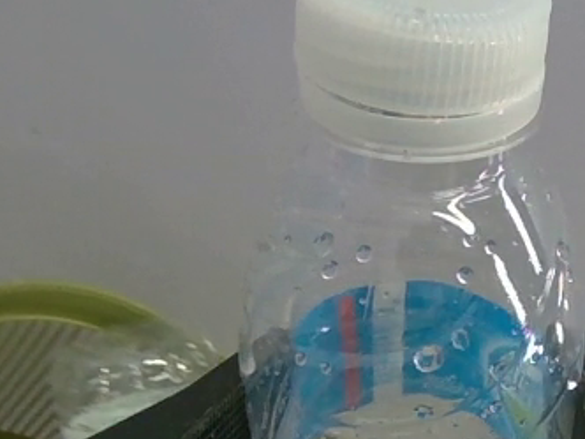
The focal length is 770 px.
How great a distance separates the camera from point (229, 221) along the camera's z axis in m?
0.39

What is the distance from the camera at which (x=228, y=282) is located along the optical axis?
1.371 feet

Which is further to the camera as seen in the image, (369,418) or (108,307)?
(108,307)

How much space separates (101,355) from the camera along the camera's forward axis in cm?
32.0

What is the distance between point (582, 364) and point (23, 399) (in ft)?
1.01

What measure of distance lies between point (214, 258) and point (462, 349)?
0.32m

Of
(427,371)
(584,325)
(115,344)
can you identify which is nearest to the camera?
(427,371)

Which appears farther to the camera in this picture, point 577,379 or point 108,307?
point 108,307

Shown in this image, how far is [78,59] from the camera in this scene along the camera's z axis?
1.144 feet

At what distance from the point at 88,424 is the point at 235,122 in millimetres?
141

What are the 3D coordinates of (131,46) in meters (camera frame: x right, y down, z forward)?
(-0.065, -0.072, 0.344)

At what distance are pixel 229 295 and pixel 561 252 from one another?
0.18 m

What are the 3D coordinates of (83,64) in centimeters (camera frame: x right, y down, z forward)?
(-8.5, -6.5, 35.0)

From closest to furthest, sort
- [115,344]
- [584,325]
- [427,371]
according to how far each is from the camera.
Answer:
[427,371] < [115,344] < [584,325]

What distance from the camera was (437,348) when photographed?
0.320 ft

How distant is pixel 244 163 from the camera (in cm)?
37.2

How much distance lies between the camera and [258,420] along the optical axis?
114mm

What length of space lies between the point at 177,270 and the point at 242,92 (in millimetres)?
110

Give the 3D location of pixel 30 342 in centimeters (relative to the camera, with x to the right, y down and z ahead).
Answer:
(-10.5, 5.1, 34.1)

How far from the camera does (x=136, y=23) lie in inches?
13.31

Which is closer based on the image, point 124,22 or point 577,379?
point 577,379

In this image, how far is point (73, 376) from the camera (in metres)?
0.32

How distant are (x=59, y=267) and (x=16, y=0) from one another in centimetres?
13.8
